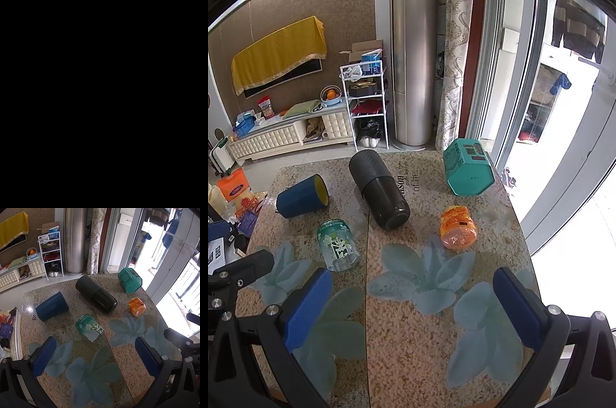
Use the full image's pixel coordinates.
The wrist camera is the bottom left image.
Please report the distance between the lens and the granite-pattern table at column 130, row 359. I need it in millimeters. 287 mm from the camera.
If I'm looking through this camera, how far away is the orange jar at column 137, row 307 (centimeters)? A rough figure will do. 35 cm.
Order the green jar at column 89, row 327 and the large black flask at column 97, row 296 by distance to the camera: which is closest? It's the green jar.
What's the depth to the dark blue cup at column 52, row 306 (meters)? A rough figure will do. 0.29 m from the camera.
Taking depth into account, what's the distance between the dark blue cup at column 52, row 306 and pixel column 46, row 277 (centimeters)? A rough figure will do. Approximately 158 cm.
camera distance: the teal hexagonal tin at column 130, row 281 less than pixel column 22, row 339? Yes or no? No
